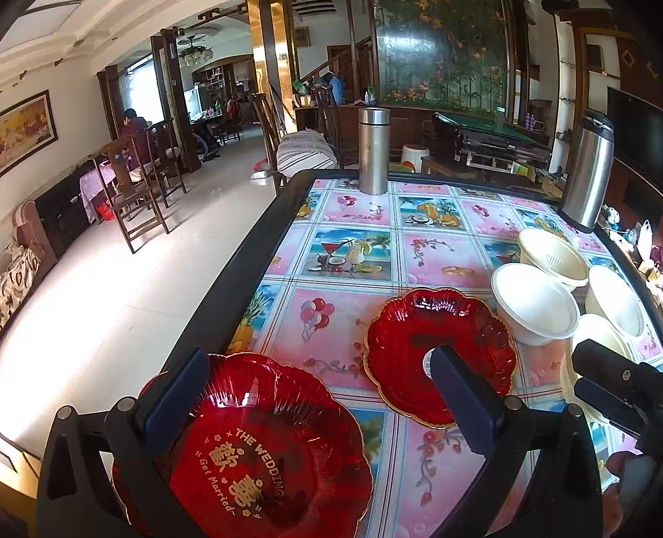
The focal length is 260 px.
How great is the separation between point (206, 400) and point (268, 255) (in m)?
0.246

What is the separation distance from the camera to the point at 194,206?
2.444 metres

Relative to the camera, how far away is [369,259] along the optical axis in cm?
37.8

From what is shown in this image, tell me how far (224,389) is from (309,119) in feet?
11.139

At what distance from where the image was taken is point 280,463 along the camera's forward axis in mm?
170

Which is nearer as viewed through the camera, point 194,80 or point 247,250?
point 247,250

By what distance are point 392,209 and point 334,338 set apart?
312mm

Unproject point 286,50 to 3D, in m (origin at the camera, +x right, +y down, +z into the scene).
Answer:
(-0.488, -2.562, 2.248)

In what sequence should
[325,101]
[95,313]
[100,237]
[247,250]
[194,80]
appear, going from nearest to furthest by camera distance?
1. [247,250]
2. [95,313]
3. [325,101]
4. [100,237]
5. [194,80]

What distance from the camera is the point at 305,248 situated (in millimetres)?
406

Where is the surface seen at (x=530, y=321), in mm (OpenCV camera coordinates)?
(256, 66, 260)

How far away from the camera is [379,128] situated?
18.13 inches

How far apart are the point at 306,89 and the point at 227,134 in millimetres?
2940

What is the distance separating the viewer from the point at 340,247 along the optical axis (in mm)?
407

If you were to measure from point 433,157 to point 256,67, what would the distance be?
2.374 m

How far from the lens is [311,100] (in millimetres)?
2631

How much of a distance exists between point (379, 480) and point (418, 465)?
0.036m

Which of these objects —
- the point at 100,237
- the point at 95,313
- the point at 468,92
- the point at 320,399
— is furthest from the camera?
the point at 468,92

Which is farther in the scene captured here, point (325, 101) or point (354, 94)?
point (354, 94)

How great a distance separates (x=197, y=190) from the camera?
9.254ft

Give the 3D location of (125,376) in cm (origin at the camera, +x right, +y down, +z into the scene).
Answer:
(-107.5, 57.1, 97.6)

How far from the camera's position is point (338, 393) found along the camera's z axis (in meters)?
0.228

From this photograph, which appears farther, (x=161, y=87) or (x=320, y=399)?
(x=161, y=87)
